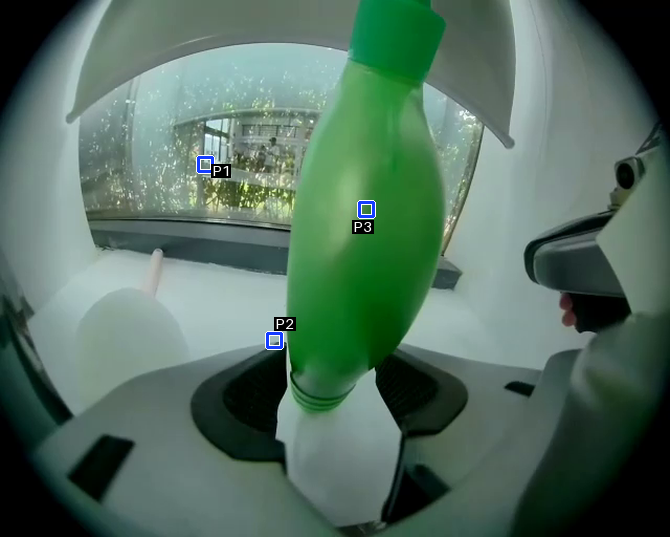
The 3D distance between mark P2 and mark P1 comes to 0.43 m.
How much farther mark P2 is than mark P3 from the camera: 0.13 m.
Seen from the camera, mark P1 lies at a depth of 0.28 m.
